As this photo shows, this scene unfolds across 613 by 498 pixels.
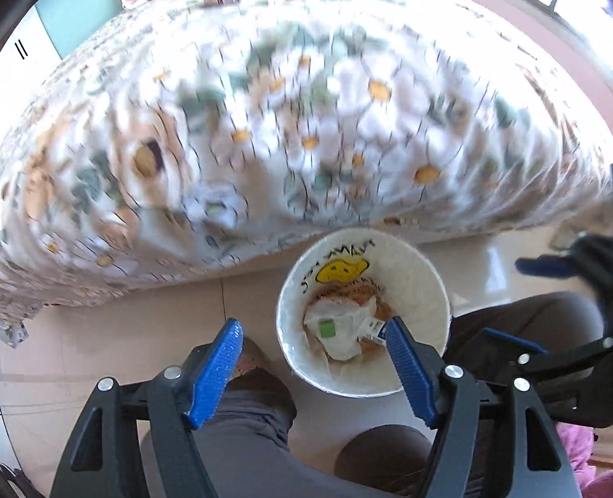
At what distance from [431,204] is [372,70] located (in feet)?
0.449

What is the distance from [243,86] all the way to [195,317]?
0.603 m

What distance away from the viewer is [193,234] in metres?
0.198

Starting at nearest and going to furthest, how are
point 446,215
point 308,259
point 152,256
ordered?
point 152,256, point 446,215, point 308,259

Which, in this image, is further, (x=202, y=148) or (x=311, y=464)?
(x=311, y=464)

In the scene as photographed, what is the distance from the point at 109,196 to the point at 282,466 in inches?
11.23

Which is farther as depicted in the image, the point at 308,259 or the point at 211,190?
the point at 308,259

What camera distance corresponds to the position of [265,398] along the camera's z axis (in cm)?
33.8

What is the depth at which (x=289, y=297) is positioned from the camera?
1.214 ft

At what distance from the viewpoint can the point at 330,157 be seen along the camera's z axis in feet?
0.553

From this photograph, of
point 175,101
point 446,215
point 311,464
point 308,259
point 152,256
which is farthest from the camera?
point 311,464

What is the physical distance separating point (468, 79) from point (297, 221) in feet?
0.651

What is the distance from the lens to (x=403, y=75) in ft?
0.480

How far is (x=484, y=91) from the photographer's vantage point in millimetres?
141

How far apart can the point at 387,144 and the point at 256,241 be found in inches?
5.90

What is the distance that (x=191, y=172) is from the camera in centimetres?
16.4

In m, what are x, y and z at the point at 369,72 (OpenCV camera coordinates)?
(0.044, -0.130, 0.147)

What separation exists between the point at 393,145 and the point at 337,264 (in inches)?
12.37

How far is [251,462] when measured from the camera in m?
0.160

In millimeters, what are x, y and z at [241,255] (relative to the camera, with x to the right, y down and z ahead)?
(-74, 8, 279)

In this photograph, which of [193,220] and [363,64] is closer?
[363,64]

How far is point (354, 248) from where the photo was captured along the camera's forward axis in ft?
1.342

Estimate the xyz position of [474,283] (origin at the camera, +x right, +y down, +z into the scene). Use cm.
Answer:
(48.5, 9.8, 60.9)
